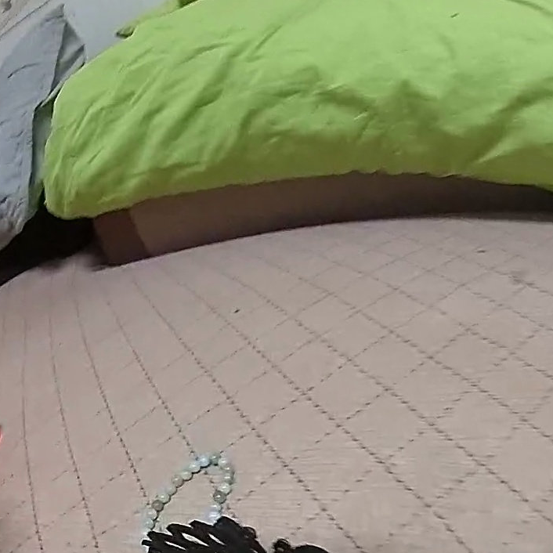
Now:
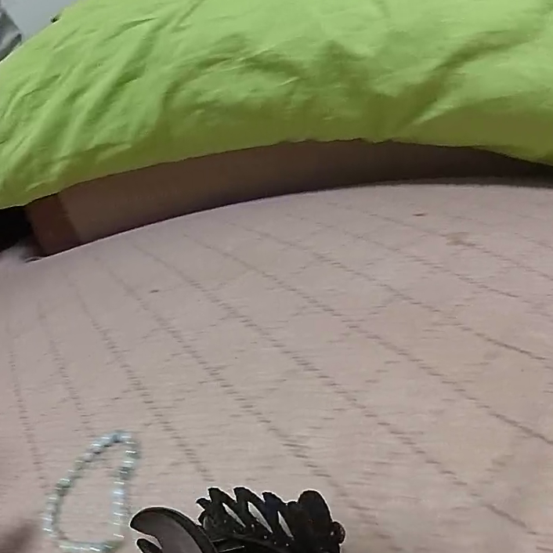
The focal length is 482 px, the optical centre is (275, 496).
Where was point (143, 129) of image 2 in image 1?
[219, 152]
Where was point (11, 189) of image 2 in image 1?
[84, 201]
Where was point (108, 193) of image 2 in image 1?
[178, 209]
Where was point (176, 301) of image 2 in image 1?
[259, 322]
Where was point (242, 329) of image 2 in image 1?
[326, 353]
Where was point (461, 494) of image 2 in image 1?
[526, 510]
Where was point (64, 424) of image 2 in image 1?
[157, 431]
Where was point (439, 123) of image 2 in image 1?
[500, 162]
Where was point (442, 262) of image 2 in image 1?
[505, 299]
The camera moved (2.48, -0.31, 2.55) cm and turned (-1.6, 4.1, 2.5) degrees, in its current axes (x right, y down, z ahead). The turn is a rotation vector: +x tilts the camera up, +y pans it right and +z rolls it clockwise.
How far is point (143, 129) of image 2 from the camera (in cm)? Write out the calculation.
Match in image 1: (219, 152)
Lens distortion: too large to triangulate
Depth ≈ 31.0 cm
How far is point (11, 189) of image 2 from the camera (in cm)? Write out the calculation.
Match in image 1: (84, 201)
Lens distortion: too large to triangulate
Depth ≈ 37.2 cm
